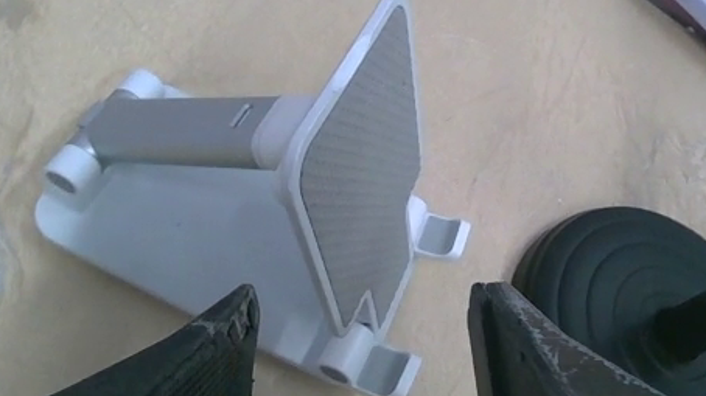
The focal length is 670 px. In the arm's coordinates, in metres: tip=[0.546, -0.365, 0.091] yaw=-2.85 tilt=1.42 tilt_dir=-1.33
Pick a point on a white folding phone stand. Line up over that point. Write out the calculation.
White folding phone stand: pixel (212, 194)
Where the gripper would land: (331, 368)
Offset right in the image ≈ -0.040 m
Offset up in the image ≈ 0.055 m
Image right, in the arm's axes = (cos(yaw), sin(yaw)) = (cos(-2.85), sin(-2.85)) = (-0.958, -0.287)
Image up, in the arm's axes = (-sin(yaw), cos(yaw)) = (0.287, -0.958)
Move = offset right * image right + offset up * image up = -0.040 * (-0.958, -0.287) + 0.055 * (0.287, -0.958) = (0.054, -0.041) m
New position = tip + move = (0.546, -0.365) + (0.054, -0.041) = (0.600, -0.406) m
Length of the move = sqrt(0.054^2 + (-0.041)^2) = 0.068 m
Lined up already (within 0.02 m)? 0.068 >= 0.02, so no
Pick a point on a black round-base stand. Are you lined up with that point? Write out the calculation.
Black round-base stand: pixel (619, 264)
Where the gripper would land: (331, 368)
Offset right in the image ≈ 0.105 m
Offset up in the image ≈ 0.050 m
Image right, in the arm's axes = (cos(yaw), sin(yaw)) = (cos(-2.85), sin(-2.85)) = (-0.958, -0.287)
Image up, in the arm's axes = (-sin(yaw), cos(yaw)) = (0.287, -0.958)
Move = offset right * image right + offset up * image up = 0.105 * (-0.958, -0.287) + 0.050 * (0.287, -0.958) = (-0.086, -0.078) m
New position = tip + move = (0.546, -0.365) + (-0.086, -0.078) = (0.460, -0.443) m
Length of the move = sqrt((-0.086)^2 + (-0.078)^2) = 0.116 m
Lined up (within 0.02 m)? 0.116 >= 0.02, so no
